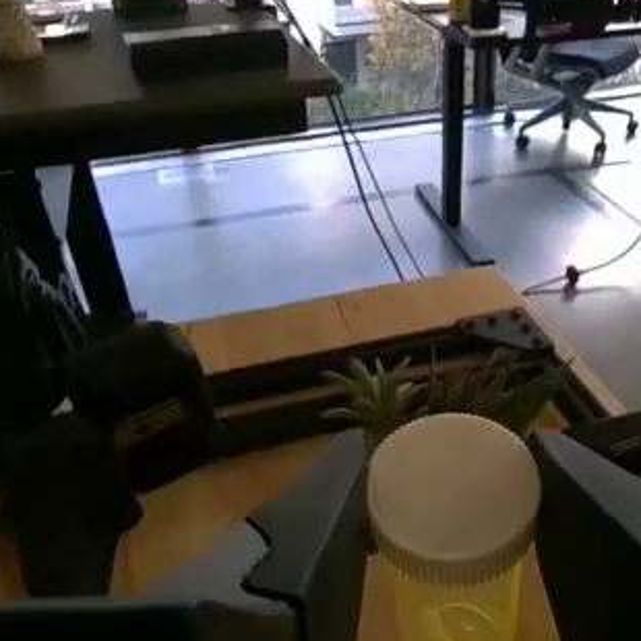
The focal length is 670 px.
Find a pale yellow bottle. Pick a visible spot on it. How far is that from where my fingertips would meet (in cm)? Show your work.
Where the fingertips would meet: at (457, 459), depth ≈ 10.9 cm
Pale yellow bottle: at (453, 474), depth ≈ 9.8 cm
Forward = object depth - fingertip depth = 9.8 - 10.9 = -1.1 cm
Right of the fingertips ≈ -0.2 cm
Down from the fingertips ≈ 0.0 cm
Total distance = √(forward² + right² + down²) = √((-1.1)² + (-0.2)² + 0.0²) = 1.1 cm
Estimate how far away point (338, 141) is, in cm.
354.3
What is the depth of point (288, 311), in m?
0.610
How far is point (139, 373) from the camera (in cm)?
21.1
